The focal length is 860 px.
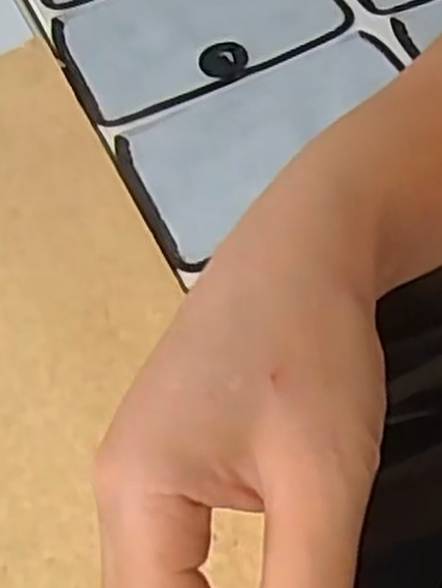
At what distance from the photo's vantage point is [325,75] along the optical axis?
0.635 meters

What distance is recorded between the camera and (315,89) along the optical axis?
0.630 meters

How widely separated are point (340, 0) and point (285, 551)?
56.4 centimetres

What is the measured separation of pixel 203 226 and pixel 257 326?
0.396m

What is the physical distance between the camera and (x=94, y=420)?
53.6 cm

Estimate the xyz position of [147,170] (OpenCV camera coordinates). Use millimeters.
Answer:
(-52, -88, 611)

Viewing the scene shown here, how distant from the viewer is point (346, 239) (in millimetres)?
203

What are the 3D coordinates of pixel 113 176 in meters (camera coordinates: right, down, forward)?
(-0.076, -0.083, 0.612)

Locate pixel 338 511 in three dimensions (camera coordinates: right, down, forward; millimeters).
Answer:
(25, 45, 184)

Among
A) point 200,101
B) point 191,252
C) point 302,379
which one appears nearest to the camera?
point 302,379

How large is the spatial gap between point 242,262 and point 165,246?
0.379m

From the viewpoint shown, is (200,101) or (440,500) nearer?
(440,500)

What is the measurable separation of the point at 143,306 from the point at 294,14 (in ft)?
0.895

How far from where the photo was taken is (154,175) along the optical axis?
0.608 m

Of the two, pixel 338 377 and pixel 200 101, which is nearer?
pixel 338 377

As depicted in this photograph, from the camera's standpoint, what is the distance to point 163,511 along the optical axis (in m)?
0.185

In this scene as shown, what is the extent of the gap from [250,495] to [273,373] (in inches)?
1.12

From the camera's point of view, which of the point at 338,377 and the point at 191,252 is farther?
the point at 191,252

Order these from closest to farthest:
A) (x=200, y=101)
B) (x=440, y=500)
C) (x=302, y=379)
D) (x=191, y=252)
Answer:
(x=302, y=379), (x=440, y=500), (x=191, y=252), (x=200, y=101)

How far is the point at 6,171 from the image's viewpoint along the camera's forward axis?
25.19 inches

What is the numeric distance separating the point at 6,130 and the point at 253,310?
513 millimetres

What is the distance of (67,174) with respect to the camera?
62.4 centimetres

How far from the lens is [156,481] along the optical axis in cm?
18.5
